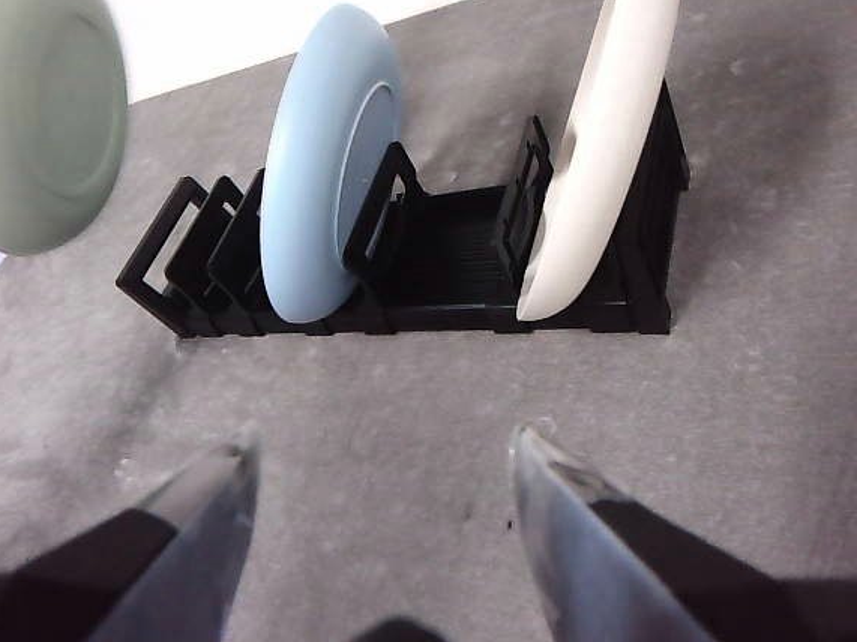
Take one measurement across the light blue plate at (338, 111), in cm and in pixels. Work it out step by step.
Physical size ~ 18.2 cm
Edge pixels: (281, 317), (369, 15)
Size in the image = sqrt((369 - 281)**2 + (317 - 15)**2) = 315 px
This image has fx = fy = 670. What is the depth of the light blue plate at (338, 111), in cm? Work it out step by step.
Distance from the camera = focal length * physical size / size in the image = 670 * 18.2 / 315 = 38.7 cm
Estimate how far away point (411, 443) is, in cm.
40.6
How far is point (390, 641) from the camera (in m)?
0.342
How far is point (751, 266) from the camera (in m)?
0.365
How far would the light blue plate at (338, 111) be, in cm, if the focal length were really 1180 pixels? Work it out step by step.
Distance from the camera = focal length * physical size / size in the image = 1180 * 18.2 / 315 = 68.2 cm
